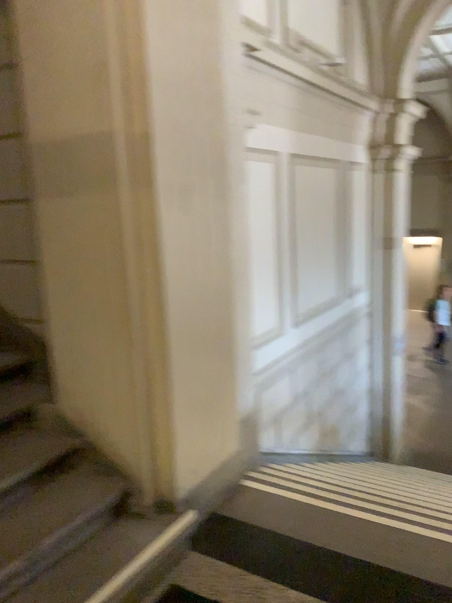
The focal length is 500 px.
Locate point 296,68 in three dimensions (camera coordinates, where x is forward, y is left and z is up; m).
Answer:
(3.91, -0.54, 1.79)

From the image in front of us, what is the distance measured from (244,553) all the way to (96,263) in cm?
140

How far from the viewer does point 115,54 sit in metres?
1.93

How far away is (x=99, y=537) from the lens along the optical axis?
6.98ft

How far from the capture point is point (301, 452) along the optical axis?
4.68 m

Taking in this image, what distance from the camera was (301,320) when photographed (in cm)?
449

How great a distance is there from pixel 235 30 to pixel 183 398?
1.98 metres

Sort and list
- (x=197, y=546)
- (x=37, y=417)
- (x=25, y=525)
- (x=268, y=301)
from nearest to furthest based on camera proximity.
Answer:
(x=25, y=525), (x=197, y=546), (x=37, y=417), (x=268, y=301)

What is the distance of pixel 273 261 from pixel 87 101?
2.14 metres

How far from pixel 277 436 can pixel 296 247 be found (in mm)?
1591

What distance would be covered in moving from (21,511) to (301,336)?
2.88 m

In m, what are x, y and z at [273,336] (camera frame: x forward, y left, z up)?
(3.98, -0.36, -0.29)

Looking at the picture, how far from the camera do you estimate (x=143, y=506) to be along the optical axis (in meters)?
2.29

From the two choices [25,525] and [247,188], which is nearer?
[25,525]

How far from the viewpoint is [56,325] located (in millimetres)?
2371

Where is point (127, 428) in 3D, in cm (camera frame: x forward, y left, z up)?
(224, 44, -57)

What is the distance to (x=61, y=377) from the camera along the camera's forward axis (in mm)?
2438

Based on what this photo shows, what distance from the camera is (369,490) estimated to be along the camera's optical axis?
3.12m

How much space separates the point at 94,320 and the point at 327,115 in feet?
11.5

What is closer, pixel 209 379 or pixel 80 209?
pixel 80 209

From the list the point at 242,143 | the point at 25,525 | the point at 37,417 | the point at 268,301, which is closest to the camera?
the point at 25,525

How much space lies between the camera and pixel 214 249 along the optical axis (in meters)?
2.42

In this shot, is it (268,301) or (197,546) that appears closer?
(197,546)
